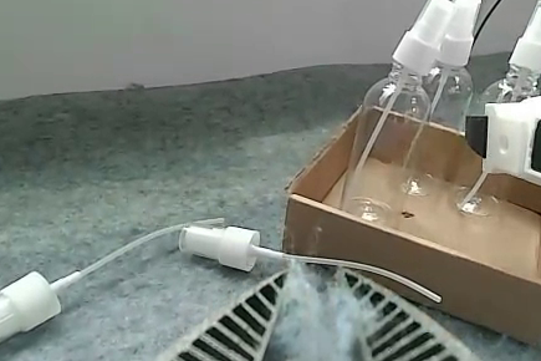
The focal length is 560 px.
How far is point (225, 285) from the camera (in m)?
0.304
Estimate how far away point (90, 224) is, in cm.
32.9
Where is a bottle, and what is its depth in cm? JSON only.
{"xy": [394, 112], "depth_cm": 32.5}
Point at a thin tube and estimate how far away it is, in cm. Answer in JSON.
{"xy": [270, 254], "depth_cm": 31.0}
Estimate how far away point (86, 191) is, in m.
0.354
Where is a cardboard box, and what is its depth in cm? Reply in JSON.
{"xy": [494, 267], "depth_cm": 28.5}
